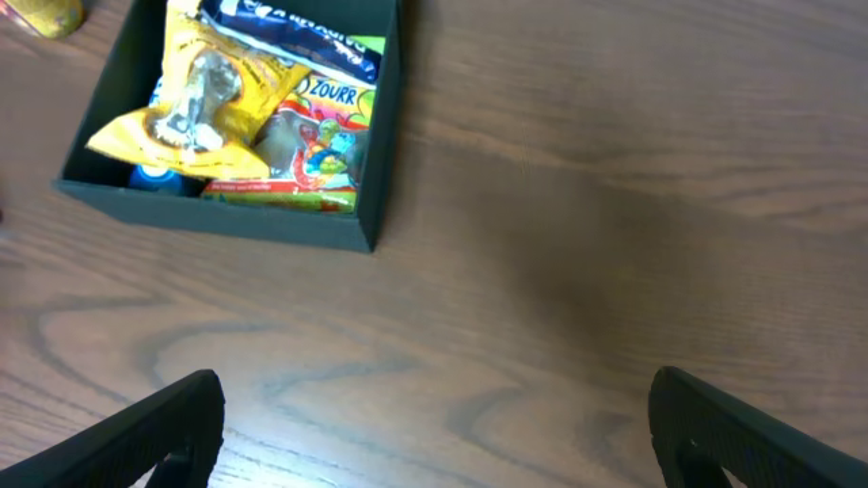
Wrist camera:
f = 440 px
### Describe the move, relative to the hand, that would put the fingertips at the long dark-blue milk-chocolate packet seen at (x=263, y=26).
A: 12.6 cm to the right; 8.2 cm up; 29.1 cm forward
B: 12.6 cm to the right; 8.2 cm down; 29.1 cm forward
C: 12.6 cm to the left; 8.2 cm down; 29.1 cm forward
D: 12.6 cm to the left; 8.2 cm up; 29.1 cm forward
D

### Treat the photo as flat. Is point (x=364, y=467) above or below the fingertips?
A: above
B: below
B

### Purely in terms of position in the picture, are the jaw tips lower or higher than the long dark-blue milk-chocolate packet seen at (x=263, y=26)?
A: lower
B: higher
A

